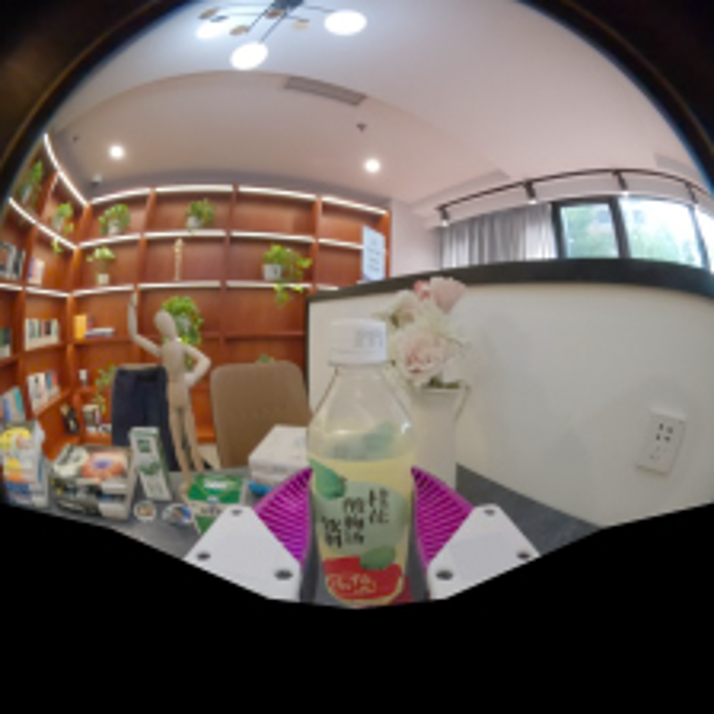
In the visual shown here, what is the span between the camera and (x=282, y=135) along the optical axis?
149.3cm

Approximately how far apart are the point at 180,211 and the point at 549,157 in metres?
3.08

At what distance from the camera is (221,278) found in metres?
2.10

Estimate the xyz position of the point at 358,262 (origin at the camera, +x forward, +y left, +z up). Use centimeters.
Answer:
(270.1, 0.2, 93.0)

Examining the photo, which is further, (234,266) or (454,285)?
(234,266)

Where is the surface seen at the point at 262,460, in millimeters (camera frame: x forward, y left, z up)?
(425, 161, -177)

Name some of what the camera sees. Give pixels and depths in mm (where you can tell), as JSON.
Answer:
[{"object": "white wall", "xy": [591, 384], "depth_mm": 311}, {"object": "clear plastic bottle", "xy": [361, 463]}, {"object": "table", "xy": [492, 498], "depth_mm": 414}, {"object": "power socket", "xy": [661, 438]}, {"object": "light brown chair", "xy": [256, 403], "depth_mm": 1017}]

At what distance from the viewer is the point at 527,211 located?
77.76 inches

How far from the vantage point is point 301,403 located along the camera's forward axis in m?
1.12

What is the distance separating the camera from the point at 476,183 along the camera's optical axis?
2010 mm

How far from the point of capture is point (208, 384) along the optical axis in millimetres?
2168

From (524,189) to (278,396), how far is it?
95.55 inches

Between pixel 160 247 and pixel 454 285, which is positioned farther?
pixel 160 247

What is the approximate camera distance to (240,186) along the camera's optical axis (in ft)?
6.45

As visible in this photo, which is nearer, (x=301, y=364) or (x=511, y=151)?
(x=511, y=151)

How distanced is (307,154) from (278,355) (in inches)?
70.19

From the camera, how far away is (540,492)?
0.38m

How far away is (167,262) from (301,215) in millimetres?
1329
